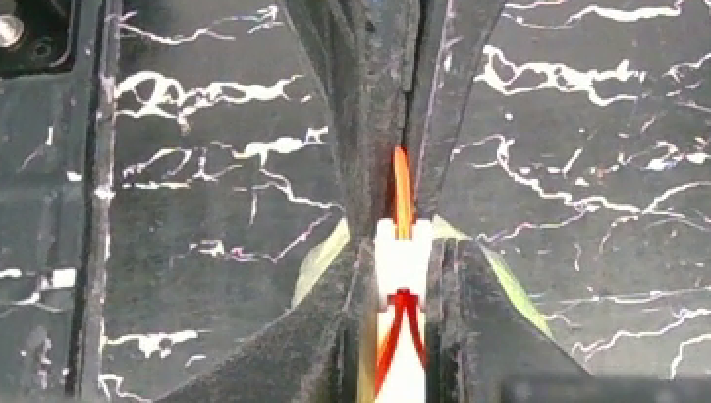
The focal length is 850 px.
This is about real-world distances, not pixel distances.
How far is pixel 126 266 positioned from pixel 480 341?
0.362 metres

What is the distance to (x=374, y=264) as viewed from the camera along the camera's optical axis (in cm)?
13.6

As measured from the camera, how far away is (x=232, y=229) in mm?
438

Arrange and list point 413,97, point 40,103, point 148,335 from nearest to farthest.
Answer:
point 413,97 → point 148,335 → point 40,103

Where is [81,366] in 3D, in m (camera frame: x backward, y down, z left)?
(-0.421, 0.077, 0.127)

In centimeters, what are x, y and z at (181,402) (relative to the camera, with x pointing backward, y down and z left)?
(-8.4, 1.9, 1.6)

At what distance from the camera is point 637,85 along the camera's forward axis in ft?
1.473

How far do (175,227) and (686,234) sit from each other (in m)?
0.258

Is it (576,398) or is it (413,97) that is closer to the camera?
(576,398)

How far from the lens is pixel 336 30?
16.2cm

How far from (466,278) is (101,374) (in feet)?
1.090

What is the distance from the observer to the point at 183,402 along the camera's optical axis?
0.276ft

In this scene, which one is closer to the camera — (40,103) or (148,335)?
(148,335)

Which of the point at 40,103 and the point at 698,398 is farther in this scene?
the point at 40,103

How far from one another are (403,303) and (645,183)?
32.3 cm

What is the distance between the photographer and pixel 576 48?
459mm

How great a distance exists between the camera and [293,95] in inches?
18.19

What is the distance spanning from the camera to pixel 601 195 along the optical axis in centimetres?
42.8

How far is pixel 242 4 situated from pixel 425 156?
35.9 cm

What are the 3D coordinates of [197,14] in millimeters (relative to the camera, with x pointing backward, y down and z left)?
(-485, -105, 87)

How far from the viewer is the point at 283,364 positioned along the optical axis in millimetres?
93

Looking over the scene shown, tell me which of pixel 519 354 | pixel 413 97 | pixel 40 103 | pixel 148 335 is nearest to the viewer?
pixel 519 354

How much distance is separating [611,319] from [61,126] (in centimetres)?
30.0
